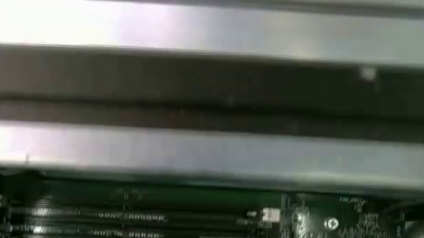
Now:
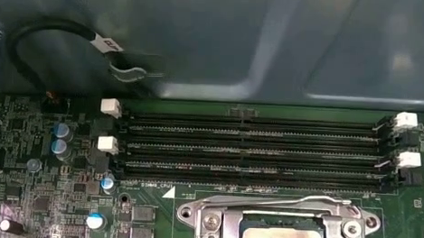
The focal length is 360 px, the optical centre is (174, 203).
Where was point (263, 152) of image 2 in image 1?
[144, 235]
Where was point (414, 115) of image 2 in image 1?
[277, 211]
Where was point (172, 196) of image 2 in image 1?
out of view
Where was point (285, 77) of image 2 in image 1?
[155, 176]
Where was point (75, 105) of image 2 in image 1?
out of view
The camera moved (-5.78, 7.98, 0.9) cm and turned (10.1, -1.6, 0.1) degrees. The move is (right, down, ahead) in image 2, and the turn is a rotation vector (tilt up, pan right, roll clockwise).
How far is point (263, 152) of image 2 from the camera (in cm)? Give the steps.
Same point in image 1: (144, 235)
Lens distortion: small
Without the rotation = (144, 235) rotated by (-10.1, 1.6, -0.1) degrees = (153, 301)
Shift in y = 301 - 152 = 149 px
Pixels from centre = 301 - 203 = 98 px
Depth = (focal length × move down - pixels from centre × move ahead) / shift = (360 × 7.98 - 98 × 0.9) / 149 = (2872.8 - 88.2) / 149 = 2784.6 / 149 = 18.7 cm
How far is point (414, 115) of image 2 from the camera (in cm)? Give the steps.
Same point in image 1: (277, 211)
Lens distortion: small
Without the rotation = (277, 211) rotated by (-10.1, 1.6, -0.1) degrees = (290, 276)
Shift in y = 276 - 115 = 161 px
Pixels from centre = 276 - 203 = 73 px
Depth = (focal length × move down - pixels from centre × move ahead) / shift = (360 × 7.98 - 73 × 0.9) / 161 = (2872.8 - 65.7) / 161 = 2807.1 / 161 = 17.4 cm
